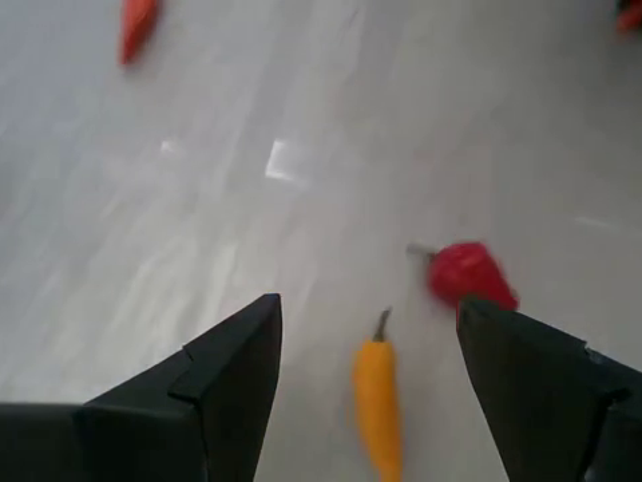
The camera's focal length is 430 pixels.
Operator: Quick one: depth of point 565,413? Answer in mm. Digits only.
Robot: 65
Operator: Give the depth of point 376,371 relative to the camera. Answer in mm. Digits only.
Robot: 161
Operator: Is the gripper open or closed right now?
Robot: The gripper is open.
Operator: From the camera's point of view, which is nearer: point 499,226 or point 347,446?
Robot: point 347,446
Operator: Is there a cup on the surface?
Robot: No, there is no cup in view.
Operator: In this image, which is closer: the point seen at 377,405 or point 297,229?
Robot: point seen at 377,405
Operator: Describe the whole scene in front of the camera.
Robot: A pale, shiny surface has a few colourful pepper-like items spread across it, including a slim orange one and a wrinkled red one, both with stems. Two dark gripper fingers reach in from the bottom, and more reddish items are partly visible at the top edge.
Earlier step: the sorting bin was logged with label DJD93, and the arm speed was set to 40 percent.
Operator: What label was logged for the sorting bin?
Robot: The sorting bin was logged with label DJD93.
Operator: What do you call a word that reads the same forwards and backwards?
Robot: It is called a palindrome.
